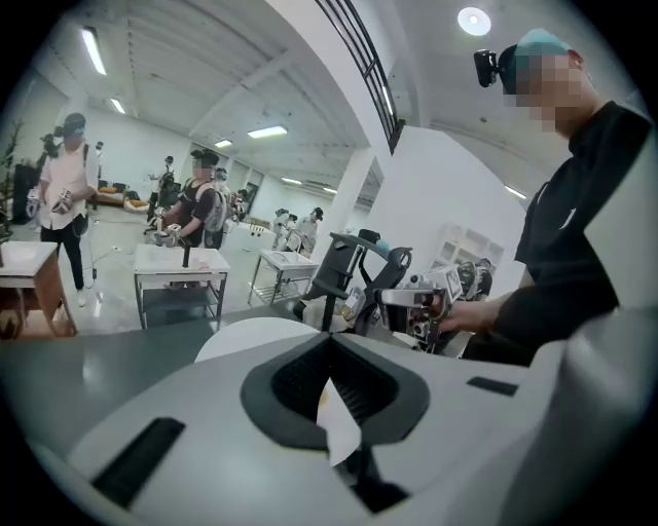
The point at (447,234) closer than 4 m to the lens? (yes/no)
yes
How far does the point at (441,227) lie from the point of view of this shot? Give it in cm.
~221.1 cm
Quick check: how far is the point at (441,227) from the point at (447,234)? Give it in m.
~0.227 m
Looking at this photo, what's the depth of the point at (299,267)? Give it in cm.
~187.5 cm
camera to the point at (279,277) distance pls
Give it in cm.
~164.3 cm
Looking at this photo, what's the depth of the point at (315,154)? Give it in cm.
~294.6 cm
